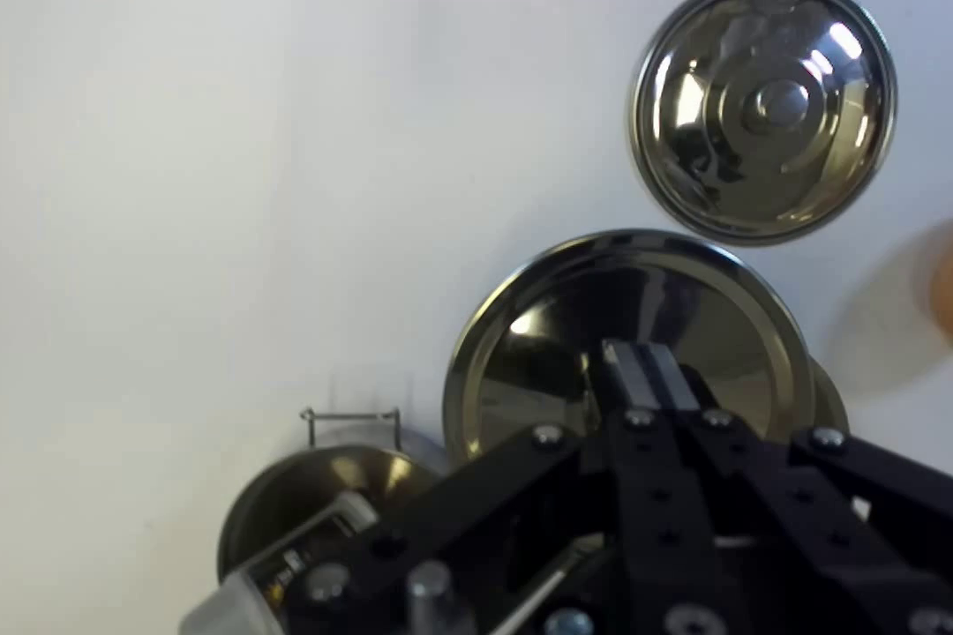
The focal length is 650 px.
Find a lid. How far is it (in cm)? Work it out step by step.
Position in the image: (766, 91)
Endpoints: (631, 121), (892, 121)
Apparent span = 892 - 631 = 261 px
Real span ≈ 9.3 cm
Depth = focal length * real span / apparent span = 650 * 9.3 / 261 = 23.2 cm
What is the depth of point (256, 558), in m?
0.221
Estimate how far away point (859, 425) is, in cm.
25.6
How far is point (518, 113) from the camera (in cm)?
23.7
